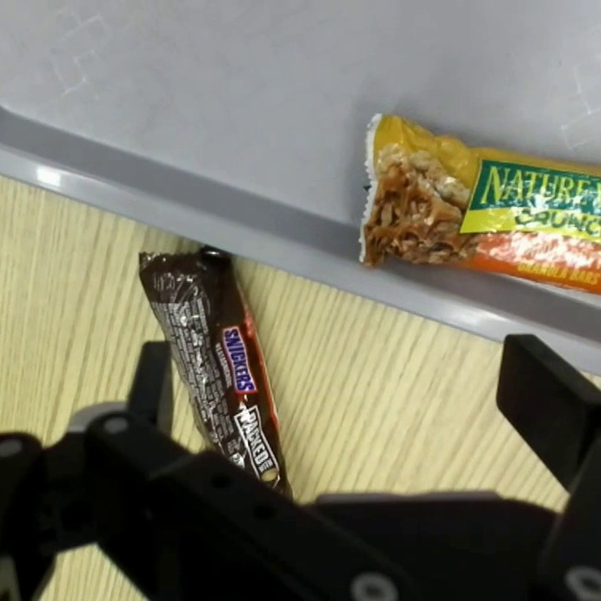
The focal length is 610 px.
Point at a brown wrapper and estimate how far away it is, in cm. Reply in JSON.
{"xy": [203, 314], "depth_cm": 22.7}
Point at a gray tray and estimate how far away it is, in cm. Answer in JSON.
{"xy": [177, 109], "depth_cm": 22.4}
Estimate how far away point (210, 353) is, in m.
0.232
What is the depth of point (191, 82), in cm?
22.0
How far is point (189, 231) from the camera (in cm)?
22.5
